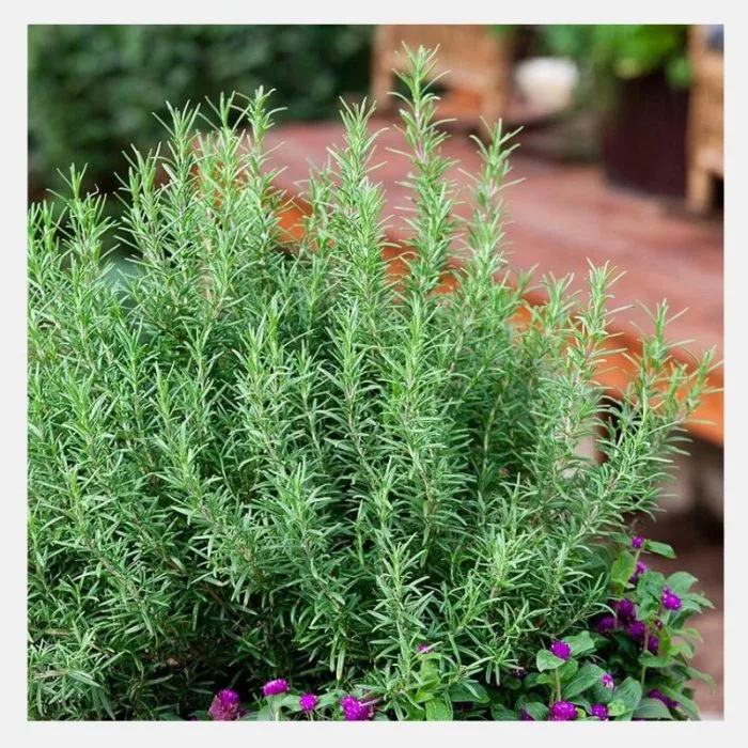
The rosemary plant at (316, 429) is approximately 0.8 meters in width.
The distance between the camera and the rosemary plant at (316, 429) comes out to 2.1 meters.
